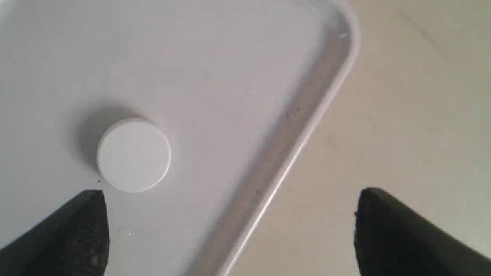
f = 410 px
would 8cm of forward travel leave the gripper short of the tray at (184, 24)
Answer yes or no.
yes
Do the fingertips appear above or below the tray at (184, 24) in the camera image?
below
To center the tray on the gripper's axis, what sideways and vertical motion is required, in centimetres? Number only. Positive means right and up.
[-2.6, +3.3]
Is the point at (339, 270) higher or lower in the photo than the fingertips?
lower
